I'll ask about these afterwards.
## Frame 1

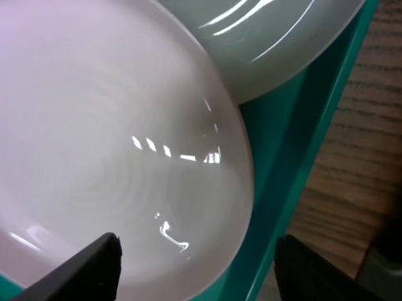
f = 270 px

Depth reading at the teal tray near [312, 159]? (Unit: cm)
13.1

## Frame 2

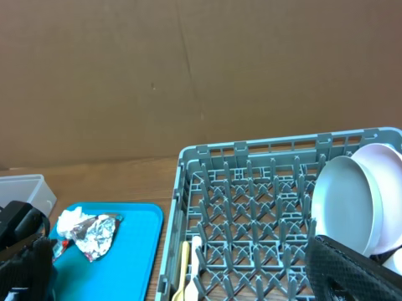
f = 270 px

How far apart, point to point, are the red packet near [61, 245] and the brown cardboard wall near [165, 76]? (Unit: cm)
49.5

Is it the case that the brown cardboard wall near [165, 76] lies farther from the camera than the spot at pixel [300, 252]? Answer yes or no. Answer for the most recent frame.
Yes.

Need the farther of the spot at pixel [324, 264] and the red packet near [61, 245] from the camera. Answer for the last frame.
red packet near [61, 245]

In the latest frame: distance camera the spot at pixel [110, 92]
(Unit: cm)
69.8

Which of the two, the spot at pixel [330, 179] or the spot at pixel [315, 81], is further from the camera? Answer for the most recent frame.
spot at pixel [315, 81]

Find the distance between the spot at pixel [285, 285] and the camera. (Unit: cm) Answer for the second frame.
50.4

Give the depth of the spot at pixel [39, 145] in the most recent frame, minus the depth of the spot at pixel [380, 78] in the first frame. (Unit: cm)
72.9

